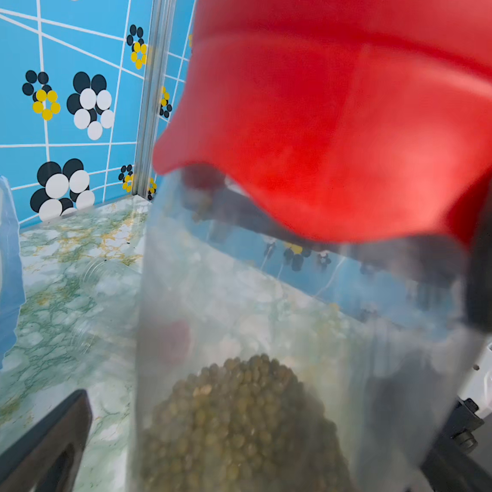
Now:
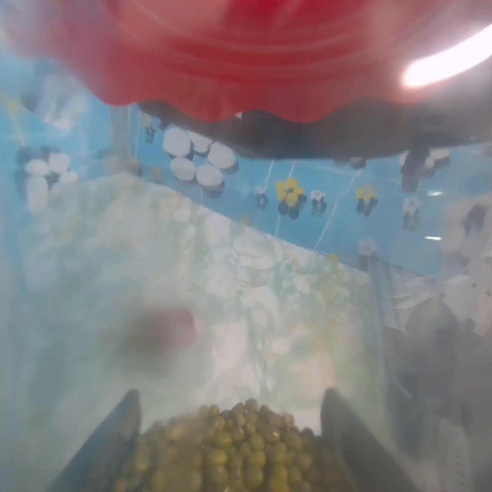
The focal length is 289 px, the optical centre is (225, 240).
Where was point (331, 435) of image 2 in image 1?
on the gripper
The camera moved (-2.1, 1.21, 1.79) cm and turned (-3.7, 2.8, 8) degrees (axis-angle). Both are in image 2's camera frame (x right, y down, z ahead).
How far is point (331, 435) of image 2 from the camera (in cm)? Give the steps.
In image 1: it moves with the camera, so can't triangulate
Depth by eye ≈ 8.2 cm
